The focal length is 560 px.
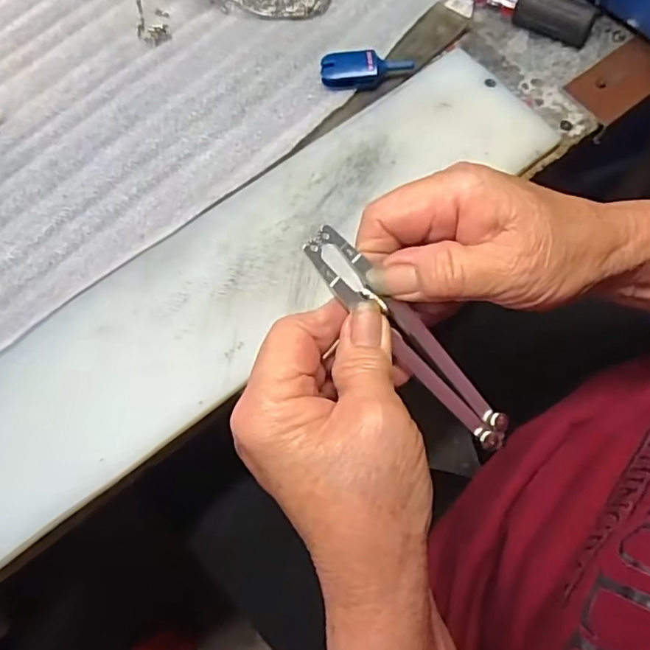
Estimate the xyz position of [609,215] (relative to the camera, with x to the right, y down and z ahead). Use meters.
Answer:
(0.112, -0.043, 0.220)

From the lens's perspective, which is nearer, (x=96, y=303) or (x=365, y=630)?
(x=365, y=630)

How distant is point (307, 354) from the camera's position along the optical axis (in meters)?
0.197

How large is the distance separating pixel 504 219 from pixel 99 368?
20.1 centimetres

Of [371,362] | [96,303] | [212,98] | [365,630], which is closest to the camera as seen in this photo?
[365,630]

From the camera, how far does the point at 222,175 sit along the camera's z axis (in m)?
0.326

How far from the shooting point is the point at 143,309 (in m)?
0.290

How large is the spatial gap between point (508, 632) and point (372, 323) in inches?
5.39

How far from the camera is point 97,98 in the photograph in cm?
34.8

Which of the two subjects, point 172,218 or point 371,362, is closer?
point 371,362

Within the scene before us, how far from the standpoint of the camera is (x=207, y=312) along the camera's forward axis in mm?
288

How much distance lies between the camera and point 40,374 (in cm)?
27.4

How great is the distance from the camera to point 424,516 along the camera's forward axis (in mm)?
178

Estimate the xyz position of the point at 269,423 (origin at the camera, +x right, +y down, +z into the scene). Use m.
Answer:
(-0.018, 0.032, 0.181)

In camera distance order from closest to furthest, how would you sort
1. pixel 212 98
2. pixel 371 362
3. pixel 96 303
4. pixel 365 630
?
pixel 365 630 → pixel 371 362 → pixel 96 303 → pixel 212 98

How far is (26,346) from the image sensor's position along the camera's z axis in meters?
0.279

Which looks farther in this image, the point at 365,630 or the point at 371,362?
the point at 371,362

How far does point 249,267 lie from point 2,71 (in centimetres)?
21.7

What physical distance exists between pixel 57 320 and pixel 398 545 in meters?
0.208

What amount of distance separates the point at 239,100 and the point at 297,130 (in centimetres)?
4.5

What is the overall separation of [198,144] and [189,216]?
0.056 meters

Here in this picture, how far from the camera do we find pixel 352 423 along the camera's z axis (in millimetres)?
180

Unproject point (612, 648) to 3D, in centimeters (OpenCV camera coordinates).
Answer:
(8.9, 10.0, 17.1)
